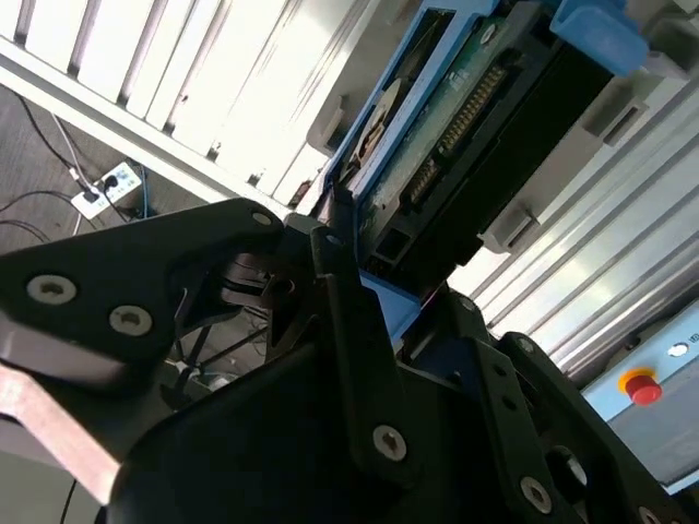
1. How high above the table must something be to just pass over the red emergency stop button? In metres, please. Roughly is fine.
Roughly 0.06 m.
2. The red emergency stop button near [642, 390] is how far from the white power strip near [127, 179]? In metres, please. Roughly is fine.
Roughly 1.30 m.
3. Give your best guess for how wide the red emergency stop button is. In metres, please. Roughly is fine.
Roughly 0.03 m.
